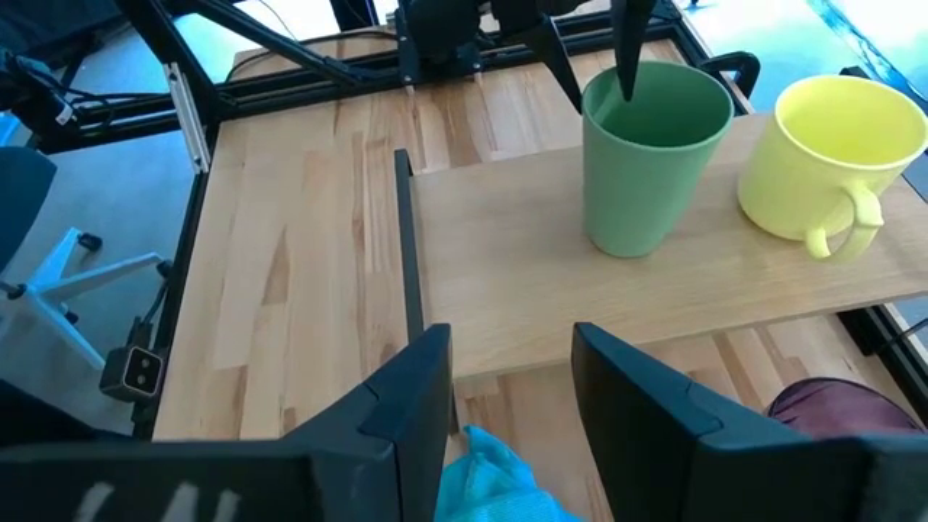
The longest measurement of the green cup located at (x=685, y=103) is around 128 millimeters.
The green cup located at (x=685, y=103) has a width of 75 millimeters.
